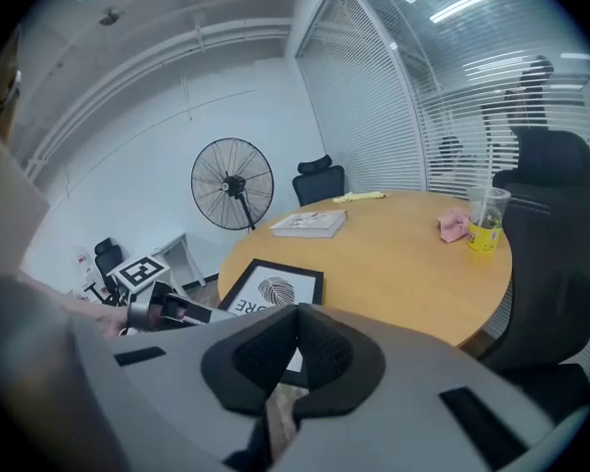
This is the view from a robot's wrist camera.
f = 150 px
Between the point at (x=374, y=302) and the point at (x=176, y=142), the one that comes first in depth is the point at (x=374, y=302).
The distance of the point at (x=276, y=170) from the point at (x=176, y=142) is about 1.3 m.
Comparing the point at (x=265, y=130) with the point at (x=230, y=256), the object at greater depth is the point at (x=265, y=130).
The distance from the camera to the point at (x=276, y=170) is 1.7 m.
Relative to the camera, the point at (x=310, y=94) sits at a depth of 1.3 m.
